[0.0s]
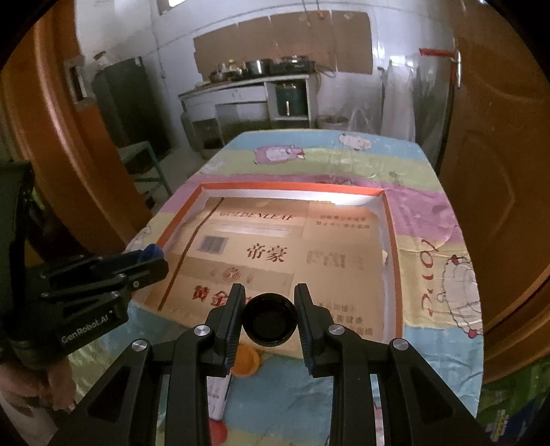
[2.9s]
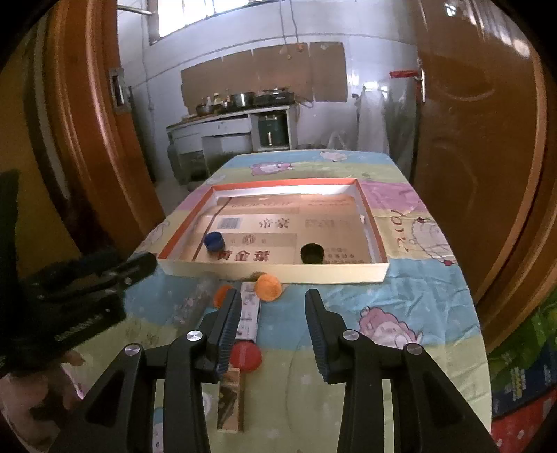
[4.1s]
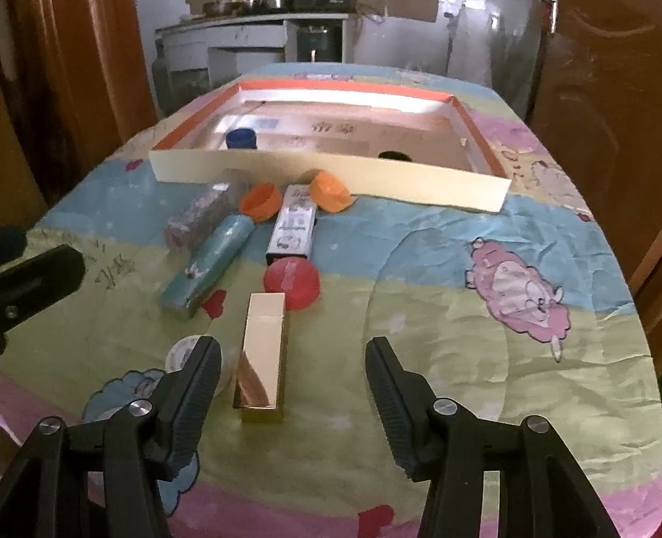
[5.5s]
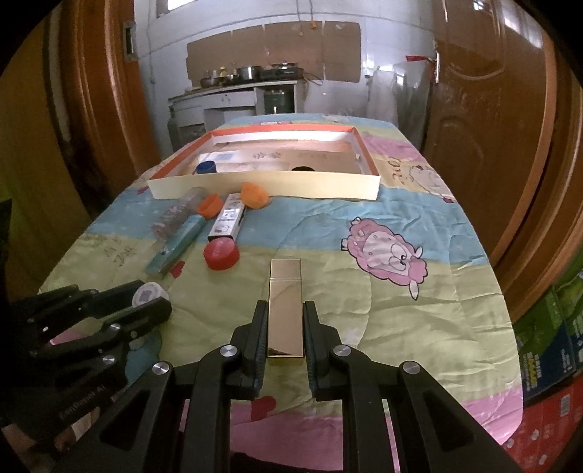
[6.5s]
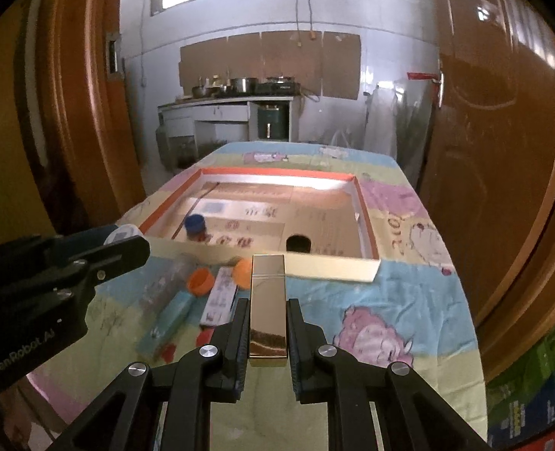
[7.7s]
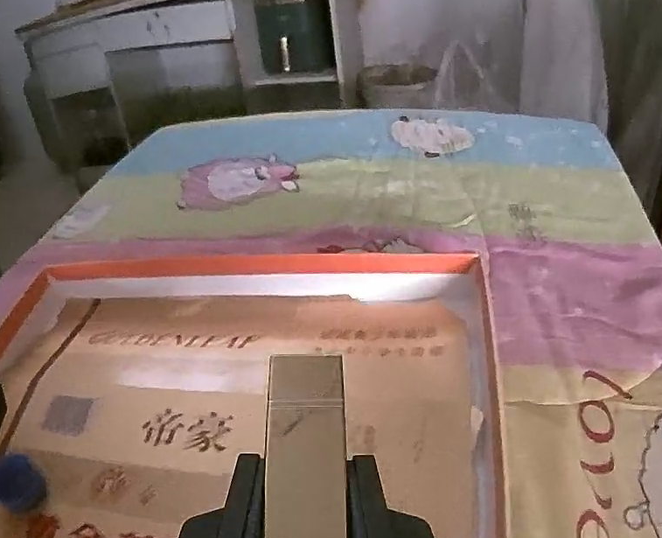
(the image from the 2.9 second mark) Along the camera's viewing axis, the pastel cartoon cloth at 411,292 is 0.21m out.
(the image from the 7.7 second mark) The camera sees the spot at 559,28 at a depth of 1.17m.
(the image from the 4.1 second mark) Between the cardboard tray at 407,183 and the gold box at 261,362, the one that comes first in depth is the gold box.
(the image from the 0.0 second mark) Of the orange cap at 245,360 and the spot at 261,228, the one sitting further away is the spot at 261,228.
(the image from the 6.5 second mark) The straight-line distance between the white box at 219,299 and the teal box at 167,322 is 0.06m.
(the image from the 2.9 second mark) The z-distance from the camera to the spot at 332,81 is 1.61m.
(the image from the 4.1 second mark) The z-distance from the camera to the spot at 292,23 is 1.40m.
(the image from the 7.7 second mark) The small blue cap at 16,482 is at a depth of 0.22m.
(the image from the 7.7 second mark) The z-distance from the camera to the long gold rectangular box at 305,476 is 0.11m.
